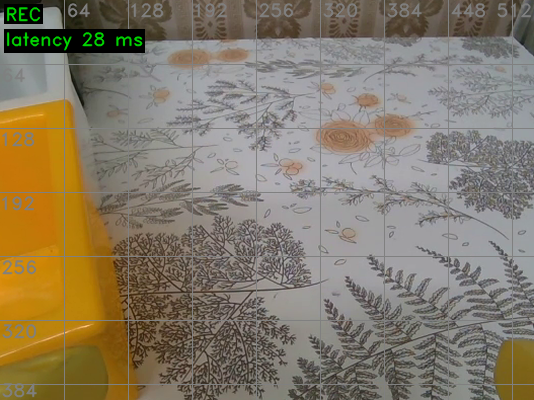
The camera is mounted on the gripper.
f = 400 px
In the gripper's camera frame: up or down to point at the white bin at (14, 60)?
up
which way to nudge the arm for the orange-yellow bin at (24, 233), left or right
left
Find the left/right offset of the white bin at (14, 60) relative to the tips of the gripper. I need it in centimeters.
left: 18.2
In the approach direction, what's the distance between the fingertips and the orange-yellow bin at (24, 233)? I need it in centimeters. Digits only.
10.9
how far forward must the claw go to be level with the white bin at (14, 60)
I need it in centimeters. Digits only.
20.2
